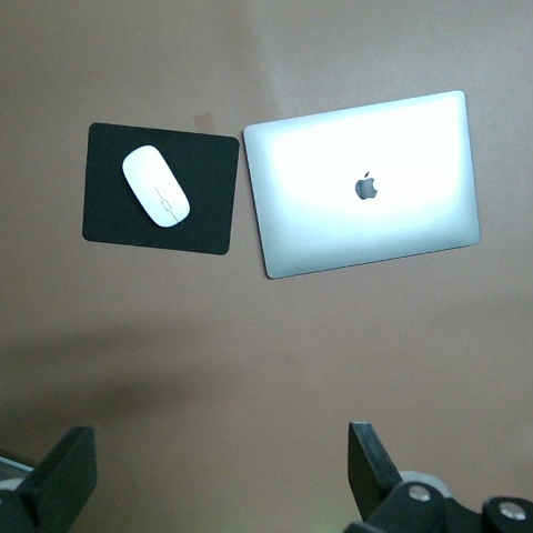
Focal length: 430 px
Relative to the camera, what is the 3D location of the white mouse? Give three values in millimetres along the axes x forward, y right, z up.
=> (572, -128, 113)
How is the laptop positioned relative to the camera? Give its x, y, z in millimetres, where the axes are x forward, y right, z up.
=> (588, 158, 120)
